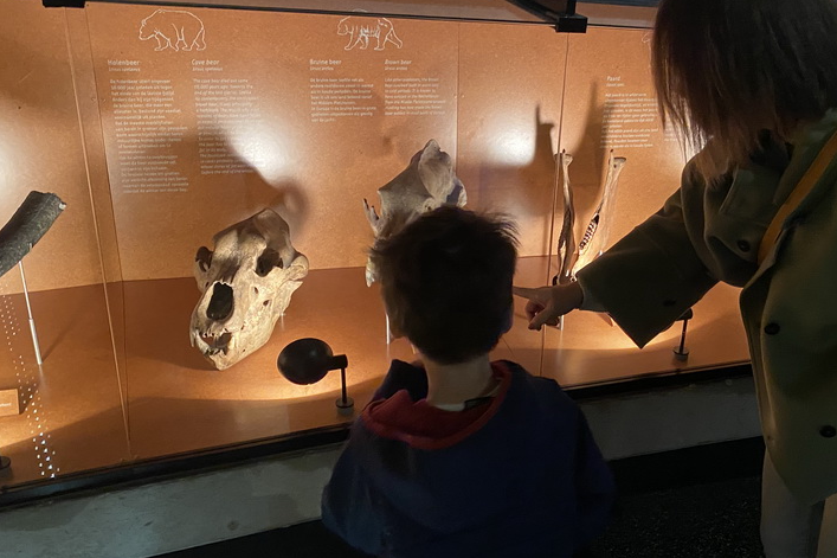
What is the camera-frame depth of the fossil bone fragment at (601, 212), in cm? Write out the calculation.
Opposite edges: (618, 156), (575, 275)
Actual size across the line of sight: about 41.0 cm
Size in the image = sqrt((618 - 575)^2 + (275 - 156)^2) = 127 px
Focal length: about 830 px
Distance = focal length * actual size / size in the image = 830 * 41.0 / 127 = 268.0 cm
